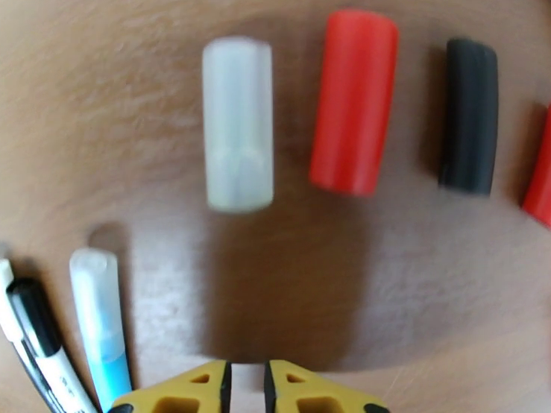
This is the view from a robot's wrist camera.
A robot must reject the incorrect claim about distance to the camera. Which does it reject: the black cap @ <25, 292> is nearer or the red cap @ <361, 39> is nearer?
the black cap is nearer
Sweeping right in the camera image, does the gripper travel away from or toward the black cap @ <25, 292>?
away from
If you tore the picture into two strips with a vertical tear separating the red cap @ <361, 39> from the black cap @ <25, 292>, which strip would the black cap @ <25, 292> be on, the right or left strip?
left
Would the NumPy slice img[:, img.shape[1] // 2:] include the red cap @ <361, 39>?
yes
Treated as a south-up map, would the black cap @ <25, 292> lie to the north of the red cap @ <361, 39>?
yes
